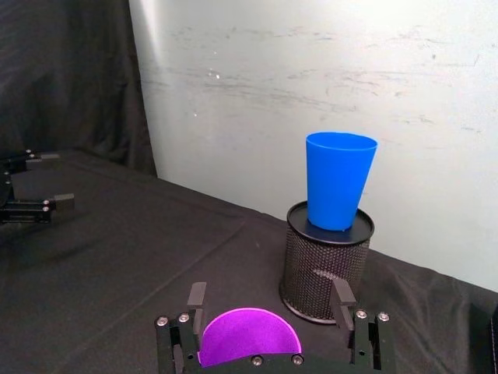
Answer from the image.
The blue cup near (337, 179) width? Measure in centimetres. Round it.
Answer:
5cm
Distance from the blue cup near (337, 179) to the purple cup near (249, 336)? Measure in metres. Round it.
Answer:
0.14m
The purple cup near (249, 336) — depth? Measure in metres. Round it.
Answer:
0.21m
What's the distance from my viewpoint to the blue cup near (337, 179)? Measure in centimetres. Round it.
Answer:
26cm
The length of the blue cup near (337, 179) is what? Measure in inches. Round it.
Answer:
4in
